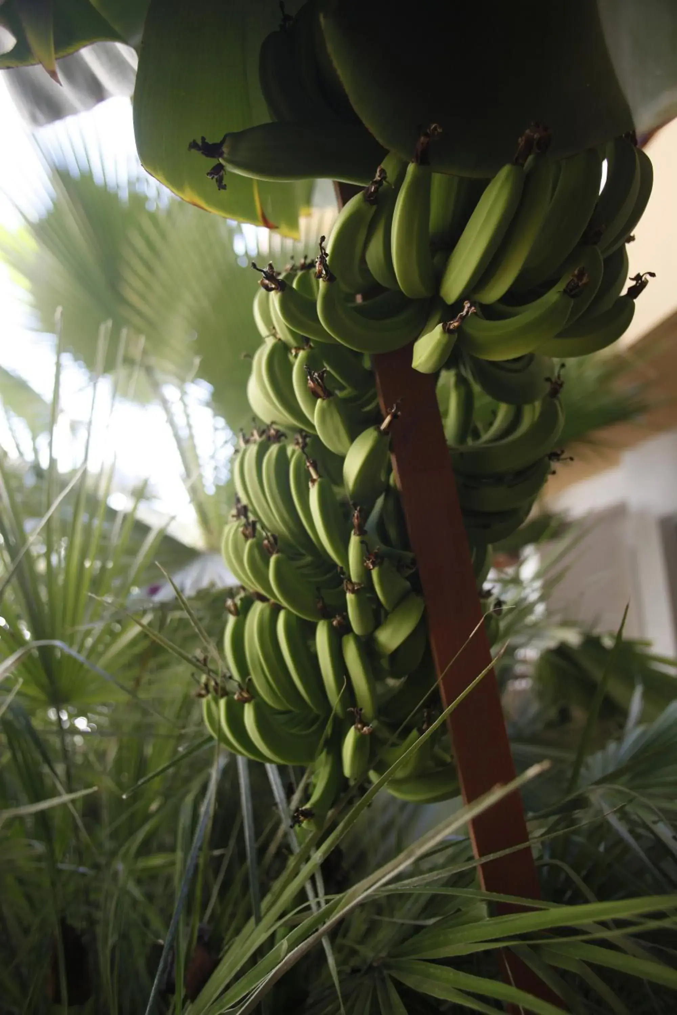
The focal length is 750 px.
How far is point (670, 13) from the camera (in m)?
0.718
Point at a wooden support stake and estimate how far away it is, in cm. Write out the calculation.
Position in the image: (456, 633)
Opposite edges: (358, 189), (535, 993)
Size in the image = √((535 − 358)² + (993 − 189)²) = 823 px
Actual size ≈ 91.0 cm
Depth = focal length × actual size ÷ size in the image = 750 × 91.0 ÷ 823 = 82.9 cm
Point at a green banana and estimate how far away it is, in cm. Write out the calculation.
Position in the image: (302, 151)
Opposite edges: (194, 149), (383, 151)
Size in the image = √((383 − 194)² + (151 − 149)²) = 189 px
Actual size ≈ 19.3 cm
Depth = focal length × actual size ÷ size in the image = 750 × 19.3 ÷ 189 = 76.6 cm
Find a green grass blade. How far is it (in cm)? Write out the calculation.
Position in the image: (595, 708)
Opposite edges: (570, 792), (627, 605)
Size in the image = √((627 − 570)² + (792 − 605)²) = 195 px
Actual size ≈ 22.0 cm
Depth = focal length × actual size ÷ size in the image = 750 × 22.0 ÷ 195 = 84.6 cm
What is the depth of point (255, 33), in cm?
87.8
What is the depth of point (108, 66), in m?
1.050
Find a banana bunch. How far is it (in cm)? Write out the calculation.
Position in the image: (338, 431)
Opposite edges: (302, 821), (533, 127)
Size in the image = √((533 − 302)² + (821 − 127)²) = 731 px
Actual size ≈ 82.5 cm
Depth = focal length × actual size ÷ size in the image = 750 × 82.5 ÷ 731 = 84.6 cm
